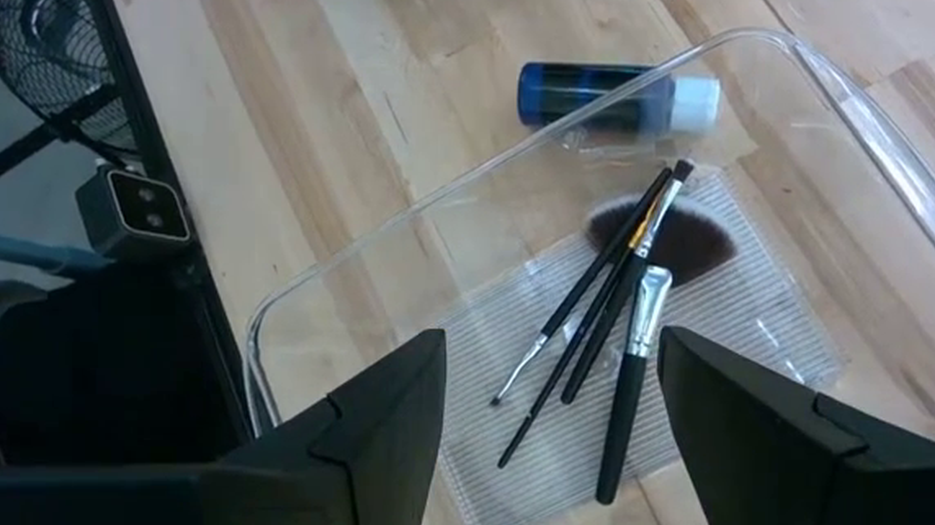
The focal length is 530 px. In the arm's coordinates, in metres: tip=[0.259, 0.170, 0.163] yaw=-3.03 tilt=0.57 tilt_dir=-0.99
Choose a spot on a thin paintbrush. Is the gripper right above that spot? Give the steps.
Thin paintbrush: pixel (612, 251)
Going straight down, the gripper lands at: (629, 352)
Error right in the picture ≈ -0.007 m
Error up in the picture ≈ 0.051 m
Picture right, in the arm's axes = (cos(yaw), sin(yaw)) = (cos(-3.03), sin(-3.03)) = (-0.994, -0.111)
Picture up, in the arm's axes = (-sin(yaw), cos(yaw)) = (0.111, -0.994)
Move = error right × picture right + error up × picture up = -0.007 × (-0.994, -0.111) + 0.051 × (0.111, -0.994) = (0.013, -0.050) m
Goal = tip + move = (0.259, 0.170) + (0.013, -0.050) = (0.272, 0.120) m
Distance to move = √(0.013² + (-0.050)²) = 0.052 m
Lined up (within 0.02 m)? 0.052 ≥ 0.02, so no
